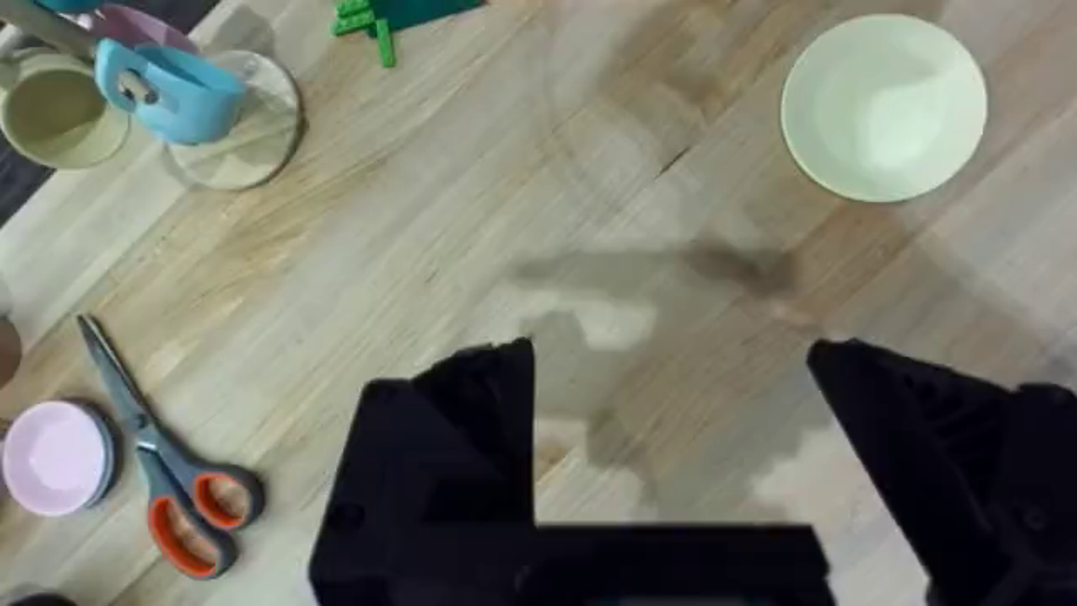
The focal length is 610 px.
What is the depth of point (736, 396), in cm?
37.8
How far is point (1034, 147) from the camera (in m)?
0.36
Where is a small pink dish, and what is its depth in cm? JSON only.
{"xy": [58, 462], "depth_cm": 43.4}
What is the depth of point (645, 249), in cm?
39.2
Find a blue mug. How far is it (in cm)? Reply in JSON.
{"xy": [189, 111], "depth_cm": 32.6}
